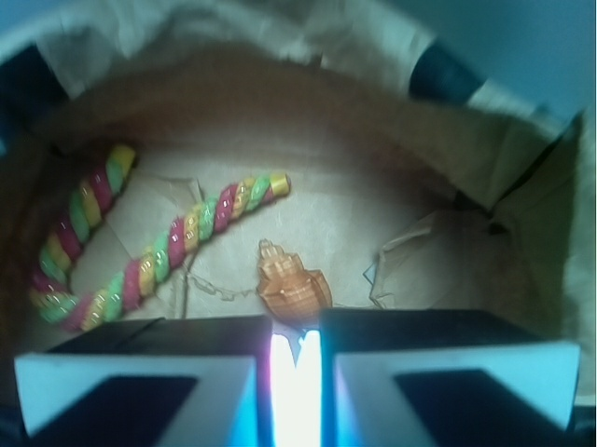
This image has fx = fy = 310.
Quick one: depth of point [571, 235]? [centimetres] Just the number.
7.0

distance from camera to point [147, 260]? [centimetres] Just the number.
15.4

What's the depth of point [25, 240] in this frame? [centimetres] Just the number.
15.5

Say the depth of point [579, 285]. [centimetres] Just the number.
6.9

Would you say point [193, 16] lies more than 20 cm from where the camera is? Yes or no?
No.

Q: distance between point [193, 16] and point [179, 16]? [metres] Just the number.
0.005

